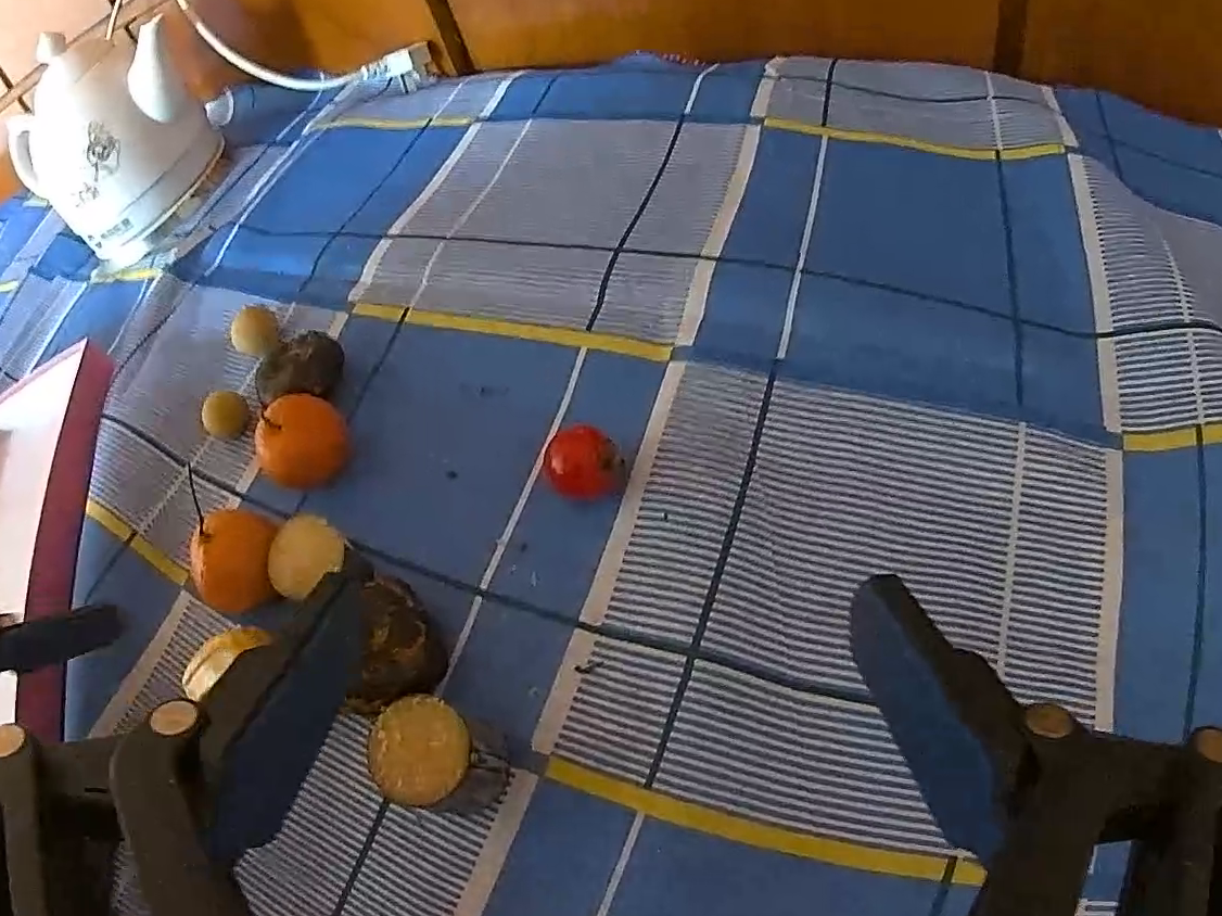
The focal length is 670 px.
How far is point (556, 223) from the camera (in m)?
0.312
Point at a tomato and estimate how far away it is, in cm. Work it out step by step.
Position in the image: (582, 459)
Edge pixels: (554, 435), (612, 494)
Size in pixels = sqrt((612 - 554)^2 + (494 - 435)^2) = 83 px
Physical size: about 2.8 cm
Distance from the camera = focal length * physical size / size in pixels = 670 * 2.8 / 83 = 22.6 cm
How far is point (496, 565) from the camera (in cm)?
22.3
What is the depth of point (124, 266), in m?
0.422
